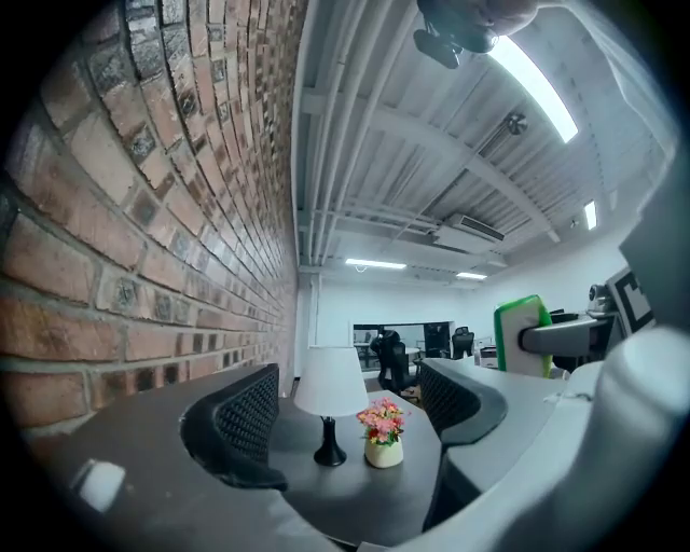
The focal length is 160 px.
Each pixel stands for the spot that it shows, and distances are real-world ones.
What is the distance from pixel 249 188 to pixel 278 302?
104.3 cm

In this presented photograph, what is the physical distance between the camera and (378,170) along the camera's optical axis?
175.4cm

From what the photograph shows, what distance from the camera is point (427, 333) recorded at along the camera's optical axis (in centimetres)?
387.6

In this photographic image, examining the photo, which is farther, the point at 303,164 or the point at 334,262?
the point at 334,262

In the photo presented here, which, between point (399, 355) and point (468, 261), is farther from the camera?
point (468, 261)

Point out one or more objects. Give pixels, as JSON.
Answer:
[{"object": "tissue pack", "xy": [508, 334]}]

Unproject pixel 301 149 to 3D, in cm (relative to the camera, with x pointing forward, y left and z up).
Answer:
(144.6, 49.4, 137.4)

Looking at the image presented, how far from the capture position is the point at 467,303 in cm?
426.0

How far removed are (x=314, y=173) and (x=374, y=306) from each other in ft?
10.68

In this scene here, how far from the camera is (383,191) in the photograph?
2.05m

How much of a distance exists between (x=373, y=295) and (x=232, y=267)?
147.86 inches

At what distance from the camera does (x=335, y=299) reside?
3.86 metres

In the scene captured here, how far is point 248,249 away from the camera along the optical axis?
591mm

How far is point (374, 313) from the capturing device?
391.8 centimetres

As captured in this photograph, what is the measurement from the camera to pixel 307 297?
12.355 ft

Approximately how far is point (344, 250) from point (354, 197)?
1.42 meters

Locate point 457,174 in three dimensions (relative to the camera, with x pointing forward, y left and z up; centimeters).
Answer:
(147.0, -126.0, 118.4)

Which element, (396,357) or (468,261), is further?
(468,261)
